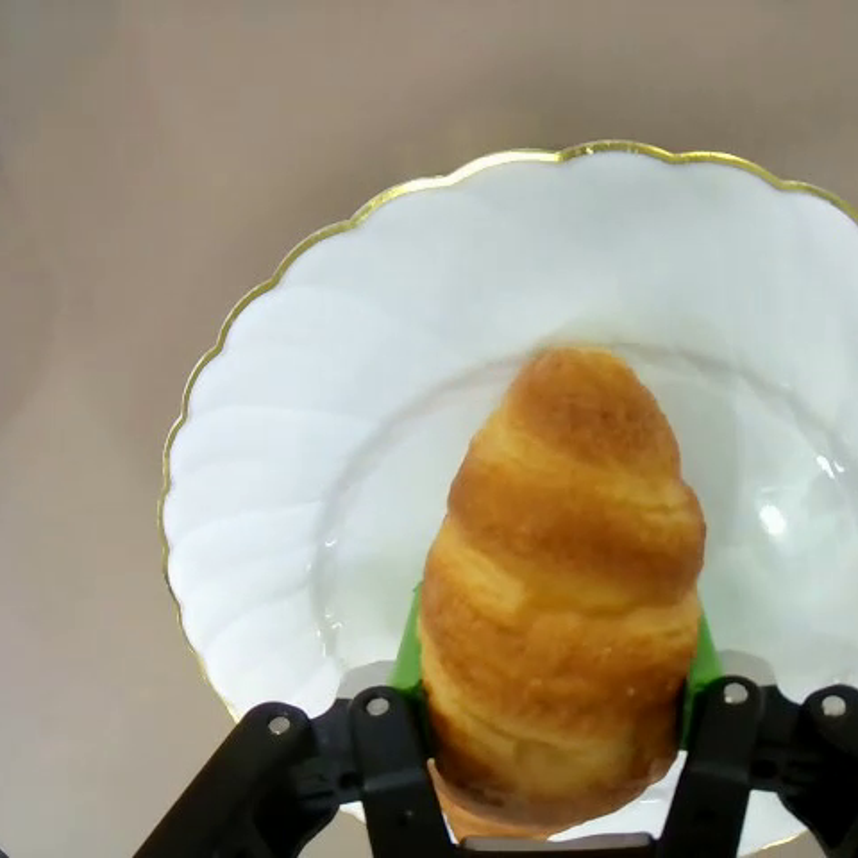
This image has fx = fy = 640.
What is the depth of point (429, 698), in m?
0.11
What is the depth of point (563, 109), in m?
0.11
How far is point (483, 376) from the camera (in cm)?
12.2
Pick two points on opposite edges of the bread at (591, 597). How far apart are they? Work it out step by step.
Physical size: about 4.9 cm
Endpoints: (420, 586), (699, 604)
Size in pixels = sqrt((699 - 420)^2 + (604 - 586)^2) = 280 px
